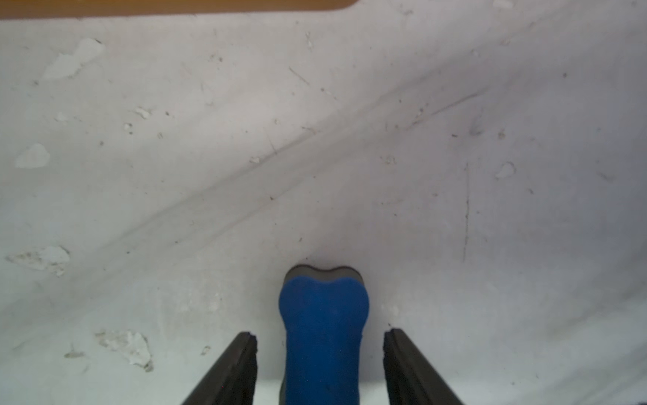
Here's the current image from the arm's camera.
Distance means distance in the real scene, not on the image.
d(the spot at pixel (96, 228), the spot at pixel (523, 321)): 211 millimeters.
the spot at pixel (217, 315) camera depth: 120 millimeters.
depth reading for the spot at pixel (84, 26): 116 millimeters.
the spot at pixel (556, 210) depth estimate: 122 millimeters.
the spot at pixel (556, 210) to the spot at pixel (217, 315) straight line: 170 millimeters.
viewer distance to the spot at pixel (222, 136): 118 millimeters.
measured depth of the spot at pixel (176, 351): 120 millimeters.
